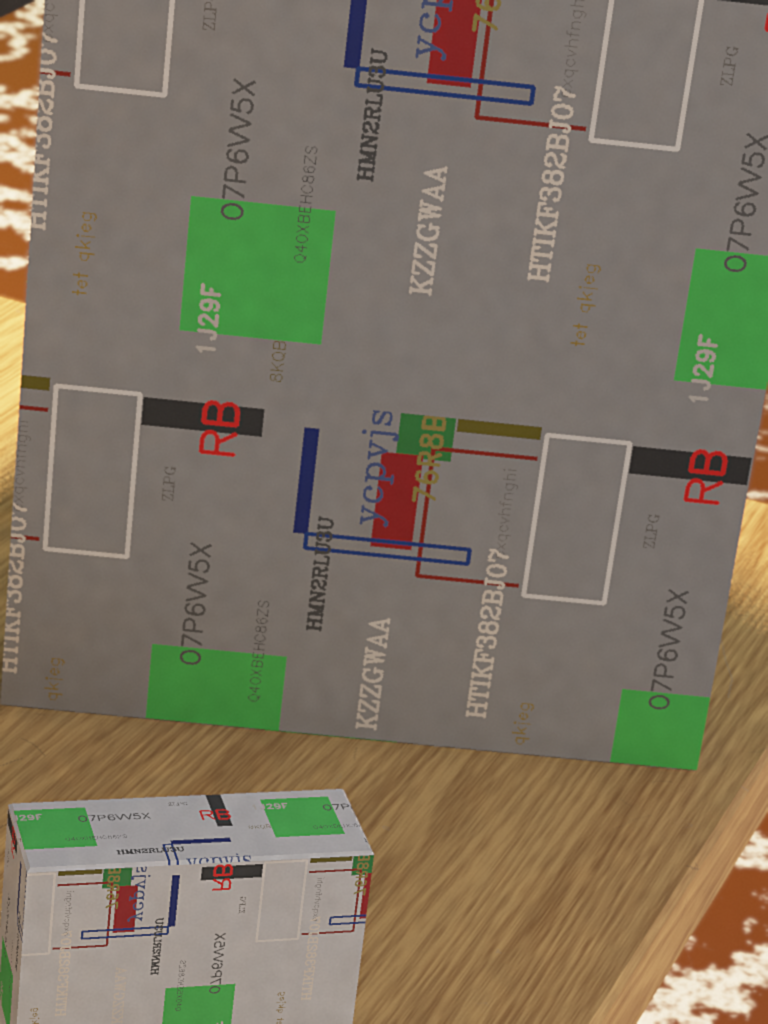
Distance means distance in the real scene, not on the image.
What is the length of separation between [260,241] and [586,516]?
123 millimetres

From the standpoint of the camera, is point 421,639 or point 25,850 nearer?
point 25,850

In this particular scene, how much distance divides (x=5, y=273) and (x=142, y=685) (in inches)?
78.79

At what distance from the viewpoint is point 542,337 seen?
0.805 metres

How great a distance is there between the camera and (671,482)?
0.824 meters

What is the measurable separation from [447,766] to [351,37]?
0.715ft

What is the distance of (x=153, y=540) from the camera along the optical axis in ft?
2.727

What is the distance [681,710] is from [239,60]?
0.234 metres

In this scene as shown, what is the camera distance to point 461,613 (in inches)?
33.14

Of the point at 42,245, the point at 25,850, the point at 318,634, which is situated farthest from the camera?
the point at 318,634

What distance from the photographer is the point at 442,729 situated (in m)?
0.858

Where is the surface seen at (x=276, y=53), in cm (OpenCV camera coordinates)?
(-2.8, -12.1, 77.0)

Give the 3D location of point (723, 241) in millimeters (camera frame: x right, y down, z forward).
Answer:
(92, -74, 793)

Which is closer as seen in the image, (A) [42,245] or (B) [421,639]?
(A) [42,245]

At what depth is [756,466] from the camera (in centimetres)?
259.4

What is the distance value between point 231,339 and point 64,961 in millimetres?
207

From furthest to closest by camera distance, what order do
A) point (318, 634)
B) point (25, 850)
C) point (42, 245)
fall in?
point (318, 634) → point (42, 245) → point (25, 850)

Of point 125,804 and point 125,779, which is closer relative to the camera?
point 125,804

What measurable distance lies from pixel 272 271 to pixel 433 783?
0.518 ft

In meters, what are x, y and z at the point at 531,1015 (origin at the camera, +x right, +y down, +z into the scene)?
(0.038, 0.128, 0.744)

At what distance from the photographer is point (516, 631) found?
844 millimetres

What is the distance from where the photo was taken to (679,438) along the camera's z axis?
81.8 centimetres

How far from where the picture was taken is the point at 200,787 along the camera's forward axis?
2.710 ft
